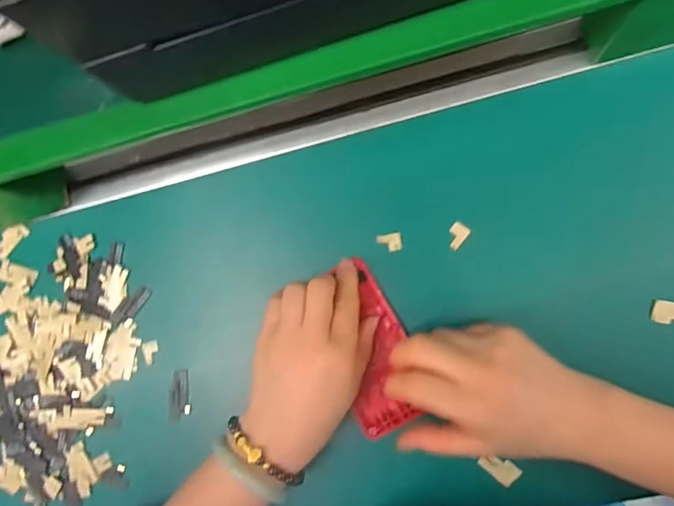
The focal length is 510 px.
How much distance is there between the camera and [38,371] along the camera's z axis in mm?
419

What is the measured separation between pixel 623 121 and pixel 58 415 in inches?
20.49

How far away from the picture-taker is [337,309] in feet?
1.145

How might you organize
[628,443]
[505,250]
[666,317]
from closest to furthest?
[628,443] < [666,317] < [505,250]

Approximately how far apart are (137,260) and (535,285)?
0.348m

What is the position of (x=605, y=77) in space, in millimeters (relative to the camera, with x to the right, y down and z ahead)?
(218, -142, 412)

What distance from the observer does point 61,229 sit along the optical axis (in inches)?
16.71

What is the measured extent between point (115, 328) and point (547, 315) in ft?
1.226

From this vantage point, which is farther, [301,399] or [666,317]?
[666,317]

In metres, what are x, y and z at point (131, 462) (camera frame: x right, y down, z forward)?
(-0.165, 0.168, 0.409)

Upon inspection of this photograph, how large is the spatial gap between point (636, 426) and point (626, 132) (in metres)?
0.240

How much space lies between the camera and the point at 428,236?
1.541 ft

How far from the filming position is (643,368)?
16.70 inches

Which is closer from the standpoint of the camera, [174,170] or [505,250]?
[174,170]

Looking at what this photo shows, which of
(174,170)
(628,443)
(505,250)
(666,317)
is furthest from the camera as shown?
(505,250)

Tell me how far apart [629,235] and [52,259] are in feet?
1.599

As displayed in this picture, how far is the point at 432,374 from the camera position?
303 mm

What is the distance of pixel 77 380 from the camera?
415 mm

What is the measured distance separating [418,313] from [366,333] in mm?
129

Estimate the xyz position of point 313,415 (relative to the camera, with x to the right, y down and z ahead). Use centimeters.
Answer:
(-1.5, 10.5, 32.7)

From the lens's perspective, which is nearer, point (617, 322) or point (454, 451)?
point (454, 451)

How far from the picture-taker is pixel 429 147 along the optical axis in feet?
1.485

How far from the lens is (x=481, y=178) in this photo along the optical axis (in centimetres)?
45.8
